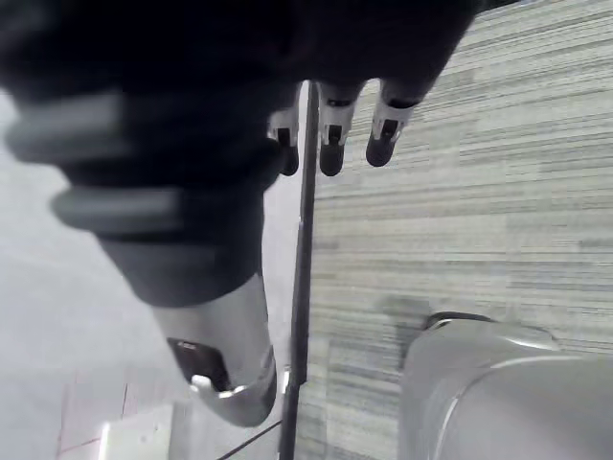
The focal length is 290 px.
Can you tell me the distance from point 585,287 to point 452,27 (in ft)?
1.886

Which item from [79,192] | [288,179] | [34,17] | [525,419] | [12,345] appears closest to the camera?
[34,17]

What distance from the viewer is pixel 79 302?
281 mm

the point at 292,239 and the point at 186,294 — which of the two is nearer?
the point at 186,294

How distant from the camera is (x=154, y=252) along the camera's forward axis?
65mm

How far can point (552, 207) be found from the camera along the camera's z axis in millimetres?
486

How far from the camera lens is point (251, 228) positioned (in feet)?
0.229

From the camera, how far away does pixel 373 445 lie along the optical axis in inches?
20.95

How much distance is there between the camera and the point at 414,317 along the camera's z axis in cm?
54.9

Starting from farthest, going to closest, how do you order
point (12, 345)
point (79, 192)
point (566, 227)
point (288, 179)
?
point (288, 179) → point (566, 227) → point (12, 345) → point (79, 192)

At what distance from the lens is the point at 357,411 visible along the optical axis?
0.557 m

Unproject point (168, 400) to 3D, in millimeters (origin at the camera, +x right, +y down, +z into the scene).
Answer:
(-166, 200, 360)

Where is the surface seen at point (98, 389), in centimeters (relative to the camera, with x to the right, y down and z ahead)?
(-20.7, 15.2, 29.2)

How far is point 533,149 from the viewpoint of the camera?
0.522m

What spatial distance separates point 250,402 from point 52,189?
28.2cm

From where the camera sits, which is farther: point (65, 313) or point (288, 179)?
point (288, 179)

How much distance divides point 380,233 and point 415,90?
54.0cm

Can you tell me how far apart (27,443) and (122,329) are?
0.384 feet

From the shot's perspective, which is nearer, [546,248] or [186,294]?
[186,294]

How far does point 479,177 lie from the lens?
1.809 ft

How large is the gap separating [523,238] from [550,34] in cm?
42.5

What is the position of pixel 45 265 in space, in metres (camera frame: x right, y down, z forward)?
(-0.231, 0.023, 0.258)

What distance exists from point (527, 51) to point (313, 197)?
20.61 inches
